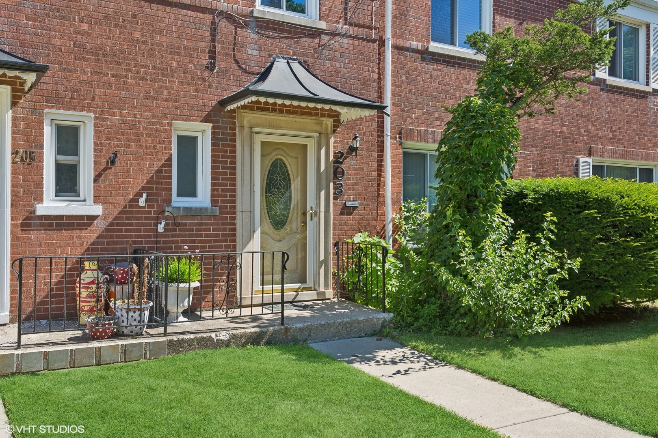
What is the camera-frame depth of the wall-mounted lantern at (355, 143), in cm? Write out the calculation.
Edges: (356, 133), (356, 156)
True size across the line of sight ≈ 34.3 cm
Apparent size = 156 - 133 = 23 px
Focal length ≈ 570 px
Distance from the camera = focal length · true size / apparent size = 570 · 34.3 / 23 = 850.0 cm
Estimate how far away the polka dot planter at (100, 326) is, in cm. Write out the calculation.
Edges: (85, 320), (115, 320)
True size across the line of sight ≈ 28.9 cm
Apparent size = 115 - 85 = 30 px
Distance from the camera = focal length · true size / apparent size = 570 · 28.9 / 30 = 549.1 cm
